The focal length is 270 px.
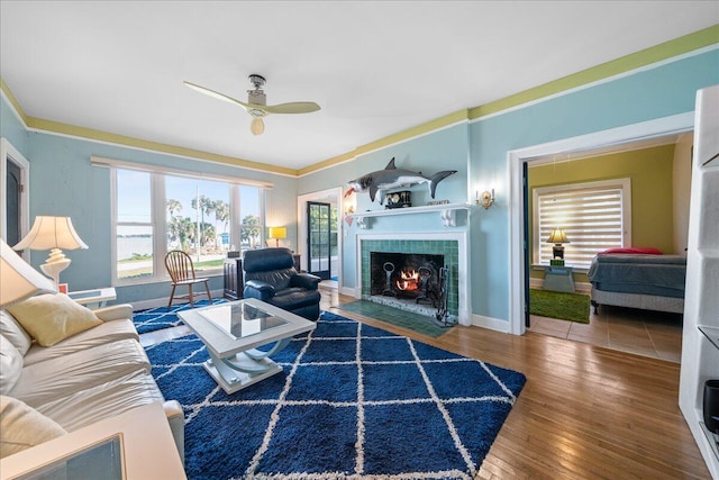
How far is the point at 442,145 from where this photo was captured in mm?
3572

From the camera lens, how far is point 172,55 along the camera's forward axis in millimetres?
2252

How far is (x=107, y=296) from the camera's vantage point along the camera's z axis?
9.20 ft

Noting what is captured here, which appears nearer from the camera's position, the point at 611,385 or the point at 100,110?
the point at 611,385

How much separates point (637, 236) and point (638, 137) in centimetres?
335

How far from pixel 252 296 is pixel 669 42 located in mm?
4472

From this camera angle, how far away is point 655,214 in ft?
14.7

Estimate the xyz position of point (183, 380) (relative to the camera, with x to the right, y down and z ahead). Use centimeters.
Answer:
(-138, 110, 215)

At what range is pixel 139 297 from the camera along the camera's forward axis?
166 inches

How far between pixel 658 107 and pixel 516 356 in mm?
2423

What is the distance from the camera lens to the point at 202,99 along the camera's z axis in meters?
2.98

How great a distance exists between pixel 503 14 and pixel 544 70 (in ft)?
3.25

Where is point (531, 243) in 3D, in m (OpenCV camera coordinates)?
(3.54, 0.07, 5.63)

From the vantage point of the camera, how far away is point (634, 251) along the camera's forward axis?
13.5ft

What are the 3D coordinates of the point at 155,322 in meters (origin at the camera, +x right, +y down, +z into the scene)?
(-2.62, 1.05, 3.52)

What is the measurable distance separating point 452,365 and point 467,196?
198 cm

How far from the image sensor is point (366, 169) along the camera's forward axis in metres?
4.52

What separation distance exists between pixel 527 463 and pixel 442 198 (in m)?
2.80

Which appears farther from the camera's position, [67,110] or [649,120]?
[67,110]

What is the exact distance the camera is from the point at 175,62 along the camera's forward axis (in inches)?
92.2

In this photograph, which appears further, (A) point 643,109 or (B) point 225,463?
(A) point 643,109

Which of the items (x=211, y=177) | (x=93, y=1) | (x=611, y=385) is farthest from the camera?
(x=211, y=177)

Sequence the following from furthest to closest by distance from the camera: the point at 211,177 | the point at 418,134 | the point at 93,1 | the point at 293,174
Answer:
the point at 293,174 > the point at 211,177 > the point at 418,134 > the point at 93,1
